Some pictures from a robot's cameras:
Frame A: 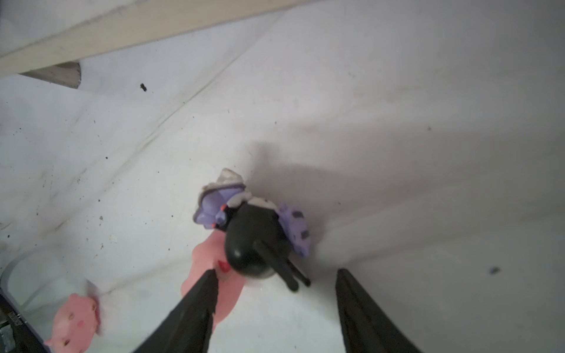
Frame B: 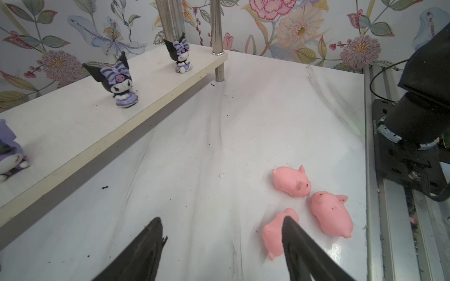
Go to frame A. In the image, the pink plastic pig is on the left.
